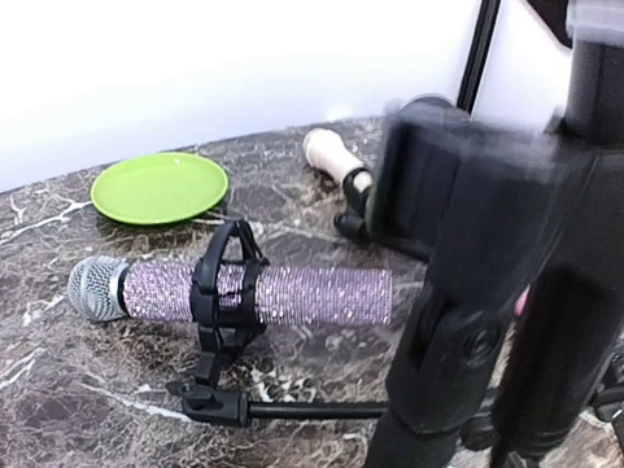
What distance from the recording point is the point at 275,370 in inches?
11.94

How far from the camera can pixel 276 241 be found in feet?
1.397

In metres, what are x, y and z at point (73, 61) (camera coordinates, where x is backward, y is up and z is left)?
(-0.460, 0.210, 0.290)

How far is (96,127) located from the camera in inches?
20.59

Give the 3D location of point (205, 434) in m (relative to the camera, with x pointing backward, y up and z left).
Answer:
(-0.254, -0.125, 0.068)

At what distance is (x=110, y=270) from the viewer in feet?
0.970

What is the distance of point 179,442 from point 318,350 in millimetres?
123

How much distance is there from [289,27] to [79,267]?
47.5 centimetres

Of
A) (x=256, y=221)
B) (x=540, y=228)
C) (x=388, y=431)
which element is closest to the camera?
(x=540, y=228)

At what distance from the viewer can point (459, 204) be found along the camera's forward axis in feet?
0.222

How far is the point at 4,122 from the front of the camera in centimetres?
44.3

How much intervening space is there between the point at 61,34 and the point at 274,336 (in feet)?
1.396

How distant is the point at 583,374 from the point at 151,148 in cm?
59.0

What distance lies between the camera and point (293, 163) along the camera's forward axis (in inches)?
22.27

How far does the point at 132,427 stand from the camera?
0.250 metres

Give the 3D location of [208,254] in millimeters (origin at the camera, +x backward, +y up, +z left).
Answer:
(-254, -12, 60)

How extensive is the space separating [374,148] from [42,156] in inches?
18.07

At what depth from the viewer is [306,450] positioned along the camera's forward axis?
253 millimetres

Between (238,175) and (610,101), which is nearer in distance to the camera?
(610,101)

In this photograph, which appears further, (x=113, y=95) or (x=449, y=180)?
(x=113, y=95)

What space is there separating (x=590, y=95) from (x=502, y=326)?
5.5 centimetres

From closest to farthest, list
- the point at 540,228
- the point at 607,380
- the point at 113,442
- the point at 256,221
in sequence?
1. the point at 540,228
2. the point at 607,380
3. the point at 113,442
4. the point at 256,221
